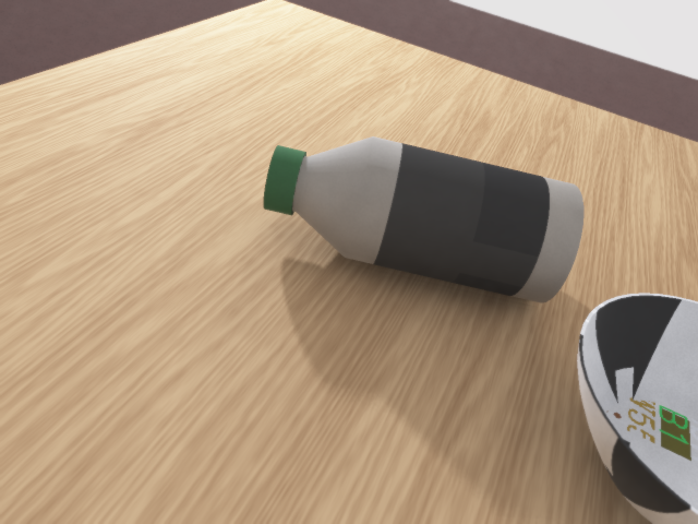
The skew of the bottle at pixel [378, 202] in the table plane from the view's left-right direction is 7 deg.
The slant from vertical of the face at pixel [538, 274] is 1 deg.
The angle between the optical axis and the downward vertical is 52 deg.
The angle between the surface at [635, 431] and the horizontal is 0 deg.
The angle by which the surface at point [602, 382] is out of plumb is 37 deg.
